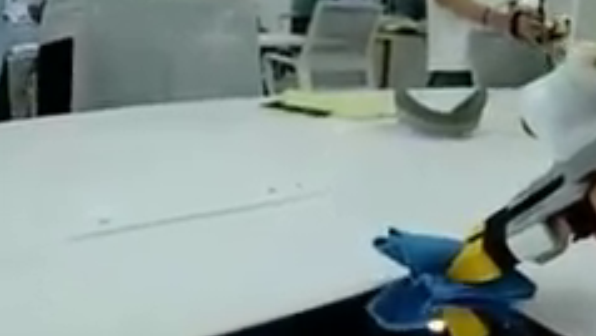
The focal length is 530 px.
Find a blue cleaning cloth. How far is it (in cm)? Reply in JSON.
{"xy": [409, 302], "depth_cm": 39.0}
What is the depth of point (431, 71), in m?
1.82
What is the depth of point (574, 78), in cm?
30.2
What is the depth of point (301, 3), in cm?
445.5
